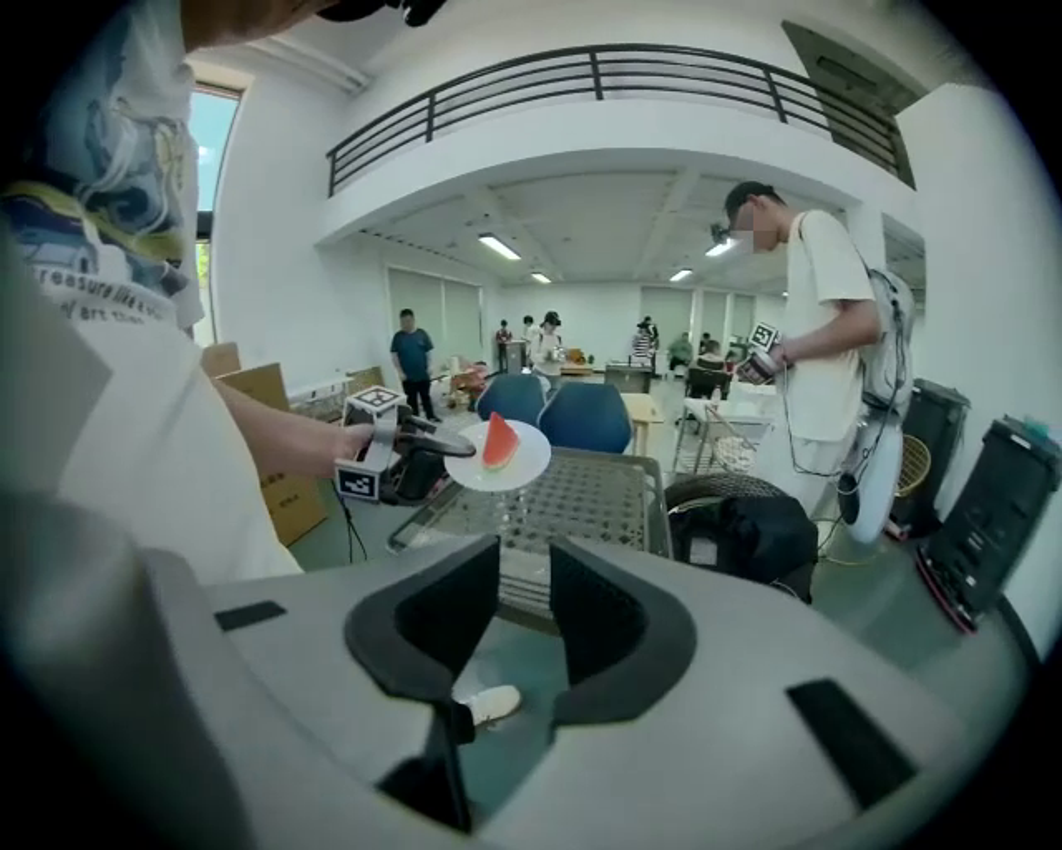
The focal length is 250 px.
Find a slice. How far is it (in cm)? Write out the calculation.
Position in the image: (496, 437)
Edge pixels: (496, 470), (505, 421)
Size in pixels = √((505 − 496)² + (470 − 421)²) = 50 px
Physical size ≈ 6.9 cm
Distance from the camera = focal length × physical size ÷ size in pixels = 250 × 6.9 ÷ 50 = 34.5 cm
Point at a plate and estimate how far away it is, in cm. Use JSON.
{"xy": [518, 465], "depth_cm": 34.2}
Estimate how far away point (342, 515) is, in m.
1.484
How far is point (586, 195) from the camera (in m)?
2.199
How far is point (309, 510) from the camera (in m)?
1.277
